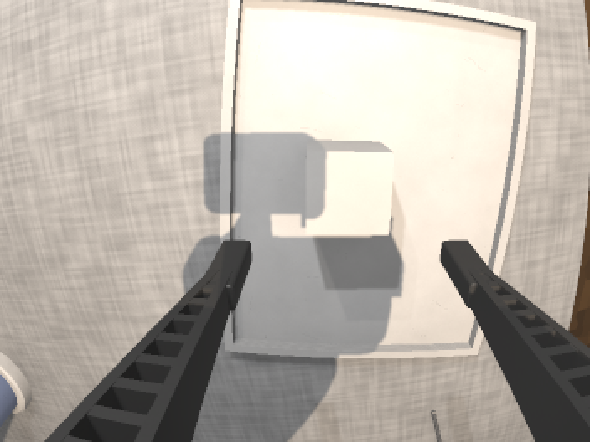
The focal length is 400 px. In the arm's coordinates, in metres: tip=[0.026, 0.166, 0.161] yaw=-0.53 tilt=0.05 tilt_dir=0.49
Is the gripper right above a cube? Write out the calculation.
Cube: at (349, 188)
Spot straight below the gripper: (334, 193)
Error right in the picture: about 0.008 m
Error up in the picture: about 0.004 m
Picture right, in the arm's axes = (cos(yaw), sin(yaw)) = (cos(-0.53), sin(-0.53)) = (0.863, -0.506)
Picture up, in the arm's axes = (-sin(yaw), cos(yaw)) = (0.506, 0.863)
Move = error right * picture right + error up * picture up = 0.008 * (0.863, -0.506) + 0.004 * (0.506, 0.863) = (0.009, -0.001) m
Target = tip + move = (0.026, 0.166) + (0.009, -0.001) = (0.035, 0.165) m
Length of the move = sqrt(0.009^2 + (-0.001)^2) = 0.009 m
Lined up (within 0.02 m)? 0.009 < 0.02, so yes
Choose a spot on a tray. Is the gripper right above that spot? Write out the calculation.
Tray: at (399, 99)
Spot straight below the gripper: (334, 193)
Error right in the picture: about 0.047 m
Error up in the picture: about 0.054 m
Picture right, in the arm's axes = (cos(yaw), sin(yaw)) = (cos(-0.53), sin(-0.53)) = (0.863, -0.506)
Picture up, in the arm's axes = (-sin(yaw), cos(yaw)) = (0.506, 0.863)
Move = error right * picture right + error up * picture up = 0.047 * (0.863, -0.506) + 0.054 * (0.506, 0.863) = (0.068, 0.023) m
Target = tip + move = (0.026, 0.166) + (0.068, 0.023) = (0.094, 0.189) m
Length of the move = sqrt(0.068^2 + 0.023^2) = 0.072 m
Lined up (within 0.02 m)? 0.072 >= 0.02, so no
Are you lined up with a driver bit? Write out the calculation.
Driver bit: at (436, 429)
Spot straight below the gripper: (334, 193)
Error right in the picture: about 0.112 m
Error up in the picture: about -0.267 m
Picture right, in the arm's axes = (cos(yaw), sin(yaw)) = (cos(-0.53), sin(-0.53)) = (0.863, -0.506)
Picture up, in the arm's axes = (-sin(yaw), cos(yaw)) = (0.506, 0.863)
Move = error right * picture right + error up * picture up = 0.112 * (0.863, -0.506) + (-0.267) * (0.506, 0.863) = (-0.038, -0.287) m
Target = tip + move = (0.026, 0.166) + (-0.038, -0.287) = (-0.012, -0.121) m
Length of the move = sqrt((-0.038)^2 + (-0.287)^2) = 0.290 m
Lined up (within 0.02 m)? 0.290 >= 0.02, so no
